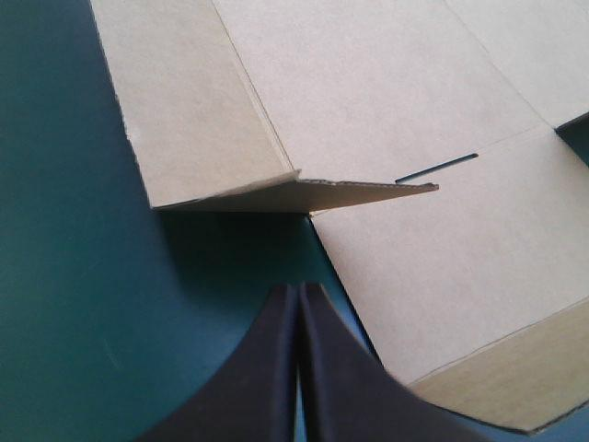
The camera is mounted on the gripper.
Where along the depth axis is point (388, 275), counting from the camera? I need it in centimeters. Answer in JSON.
Answer: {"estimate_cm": 25.3}
Depth to point (135, 224), please. I need it in centimeters. Answer in JSON.
Answer: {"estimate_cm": 25.4}
Point (432, 113): how much farther than point (344, 240)? I need it in centimeters. Answer in JSON.
Answer: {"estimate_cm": 4.6}
From where this photo was taken, how far away is point (457, 269)? I need it in centimeters. Answer in JSON.
Answer: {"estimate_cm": 25.8}
quick q: point (488, 187) under 14 centimetres from the cam? Answer in JSON.
Answer: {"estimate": false}
I'm checking: point (110, 333) further than 17 centimetres from the camera? Answer in JSON.
Answer: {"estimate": true}
